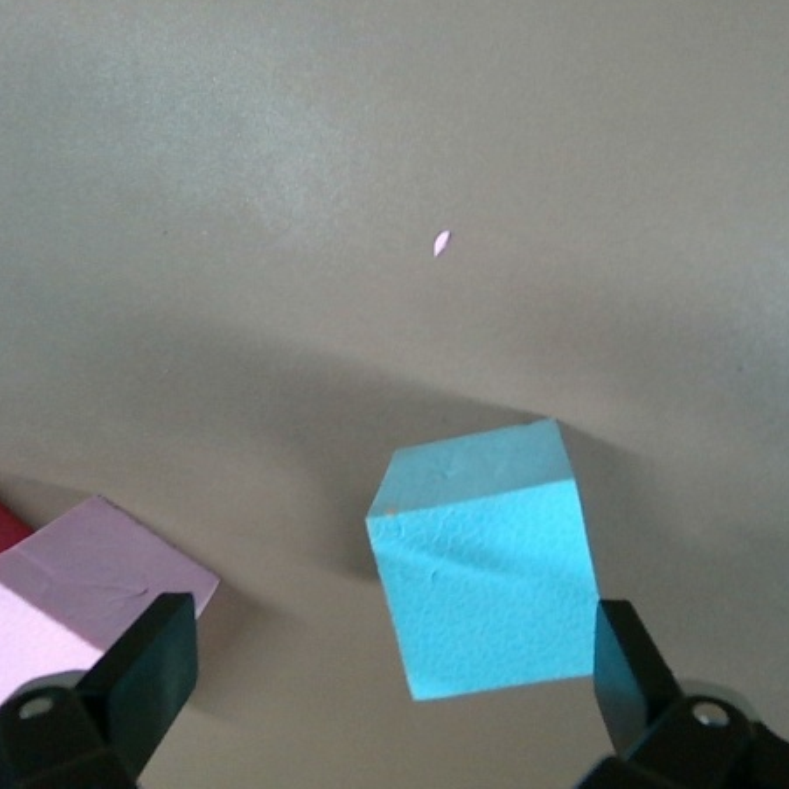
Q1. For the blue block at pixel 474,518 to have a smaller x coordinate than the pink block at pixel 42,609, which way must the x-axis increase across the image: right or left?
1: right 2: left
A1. 2

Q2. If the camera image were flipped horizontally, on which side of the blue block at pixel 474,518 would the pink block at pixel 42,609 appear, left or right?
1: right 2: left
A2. 1

